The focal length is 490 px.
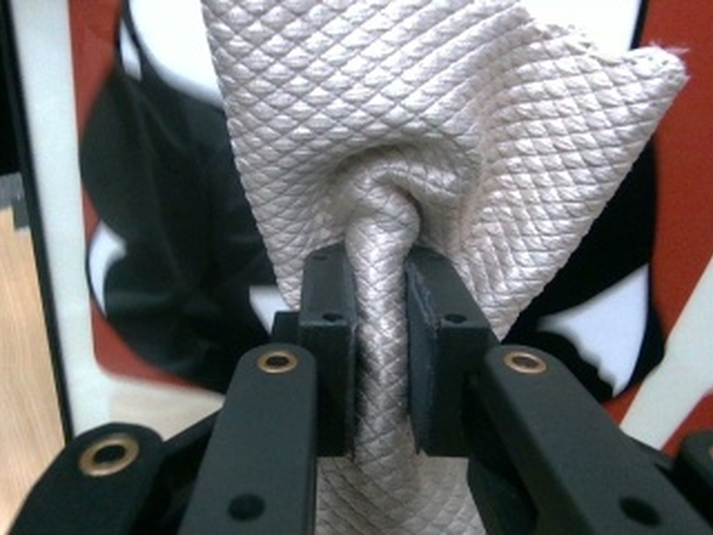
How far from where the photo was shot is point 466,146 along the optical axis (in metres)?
0.081

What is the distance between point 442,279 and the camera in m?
0.086

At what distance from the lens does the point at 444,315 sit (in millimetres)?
76

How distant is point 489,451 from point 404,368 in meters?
0.022

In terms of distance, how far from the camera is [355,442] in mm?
85

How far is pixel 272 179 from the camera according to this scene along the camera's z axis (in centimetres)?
8.3

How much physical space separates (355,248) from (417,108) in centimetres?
2.7

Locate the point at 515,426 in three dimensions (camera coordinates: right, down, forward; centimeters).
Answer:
(2.0, 2.0, 6.2)

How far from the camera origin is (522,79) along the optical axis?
7.9 centimetres

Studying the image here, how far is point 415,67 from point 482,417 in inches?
2.14

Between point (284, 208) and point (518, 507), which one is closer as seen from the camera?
point (518, 507)

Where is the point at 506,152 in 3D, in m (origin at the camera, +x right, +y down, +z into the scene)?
(0.026, -0.020, 0.085)

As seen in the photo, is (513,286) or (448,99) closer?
(448,99)

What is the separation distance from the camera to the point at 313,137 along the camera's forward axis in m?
0.078

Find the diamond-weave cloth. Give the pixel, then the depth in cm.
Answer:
(411, 134), 7.9 cm

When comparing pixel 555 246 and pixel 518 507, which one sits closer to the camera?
pixel 518 507

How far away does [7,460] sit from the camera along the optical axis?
24.7cm

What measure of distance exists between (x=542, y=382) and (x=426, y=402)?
0.019m
